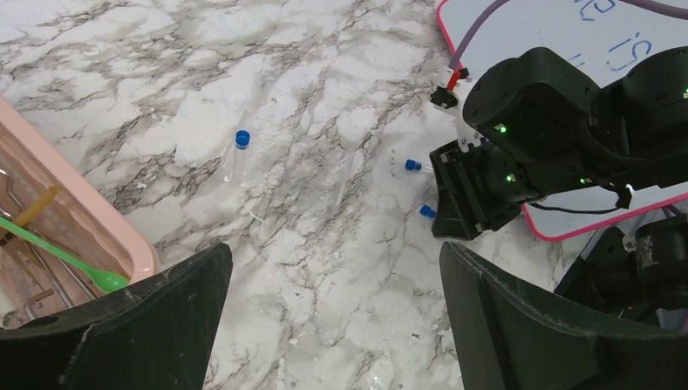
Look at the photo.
Q: Depth reading at the point at (465,355)?
(1) 96 cm (2) 12 cm (3) 24 cm (4) 47 cm
A: 2
Q: Depth reading at the point at (378,132)?
(1) 77 cm (2) 50 cm
A: 2
Q: Depth reading at the green spoon at (61,252)?
(1) 32 cm (2) 21 cm
A: 1
Q: Depth reading at the point at (413,26)?
(1) 99 cm (2) 62 cm
A: 2
Q: Depth reading at the point at (106,332)?
(1) 7 cm (2) 5 cm (3) 2 cm (4) 3 cm
A: 1
